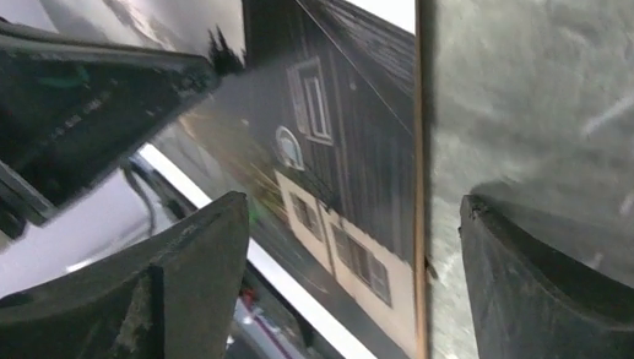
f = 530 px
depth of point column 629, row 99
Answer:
8.9 centimeters
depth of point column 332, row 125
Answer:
18.0 centimeters
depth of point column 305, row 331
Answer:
39.0 centimeters
